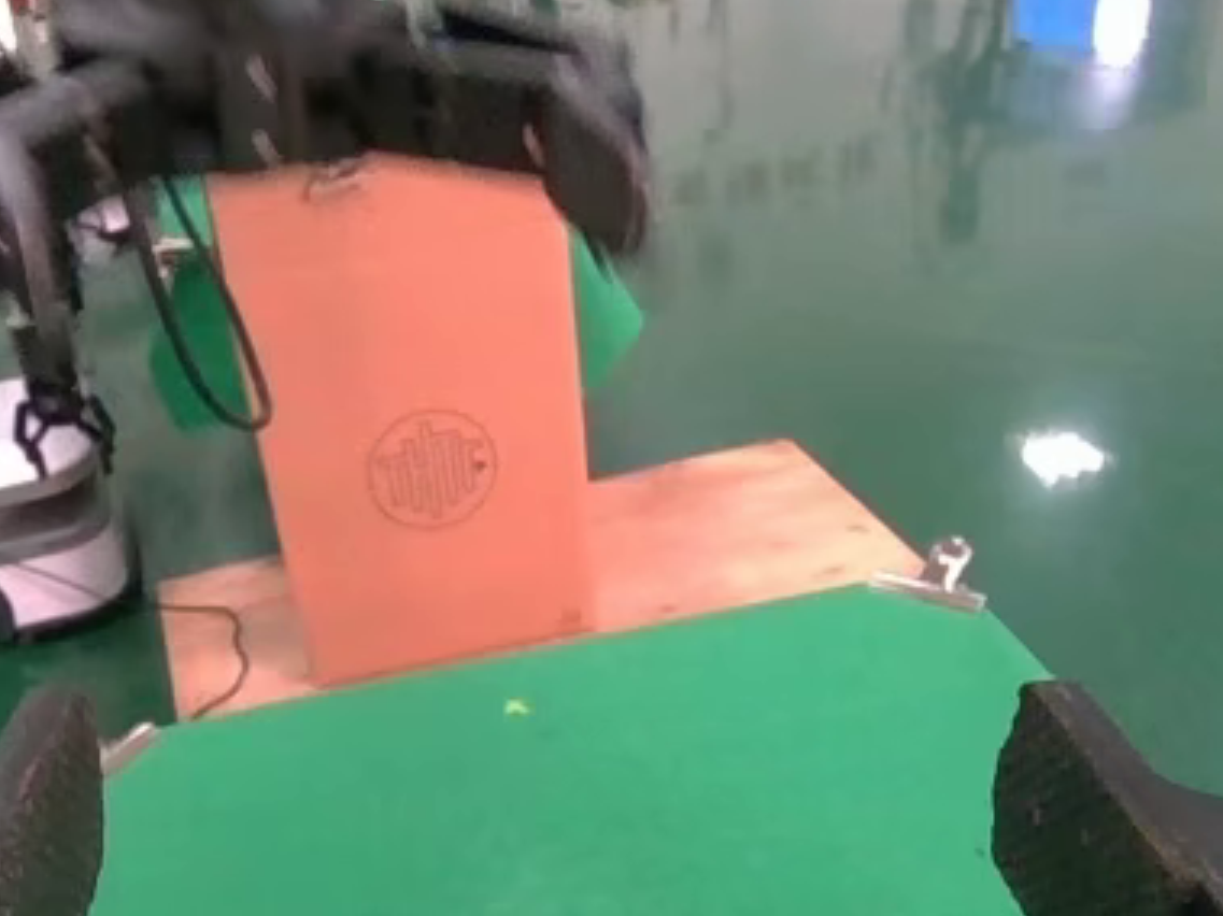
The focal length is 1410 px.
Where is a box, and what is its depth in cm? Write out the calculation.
Position in the image: (395, 272)
Endpoints: (262, 434), (578, 370)
Apparent size = √((578 − 262)² + (434 − 370)²) = 322 px
Actual size ≈ 37.1 cm
Depth = focal length × actual size / apparent size = 1410 × 37.1 / 322 = 162.5 cm
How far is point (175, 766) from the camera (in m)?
0.83
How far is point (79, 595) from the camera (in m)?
2.20
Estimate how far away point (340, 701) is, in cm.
86.9
